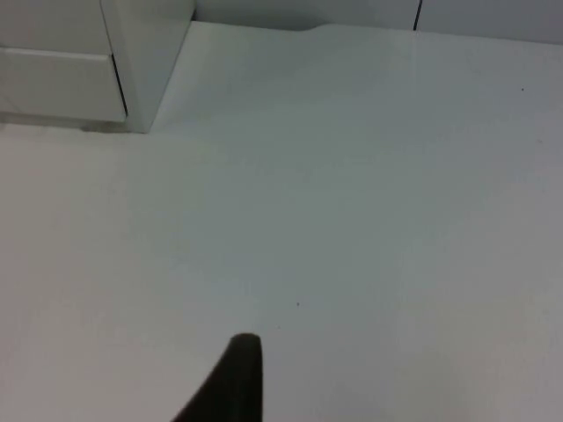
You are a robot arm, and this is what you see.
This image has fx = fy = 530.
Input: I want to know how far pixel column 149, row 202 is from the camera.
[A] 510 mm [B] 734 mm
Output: [A] 510 mm
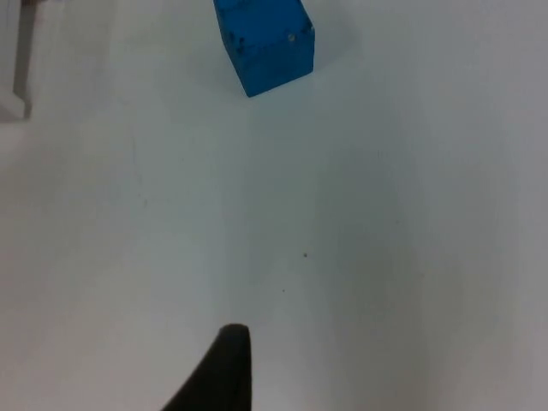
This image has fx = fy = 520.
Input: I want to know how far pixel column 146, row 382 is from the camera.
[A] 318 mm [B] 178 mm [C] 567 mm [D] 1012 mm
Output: [A] 318 mm
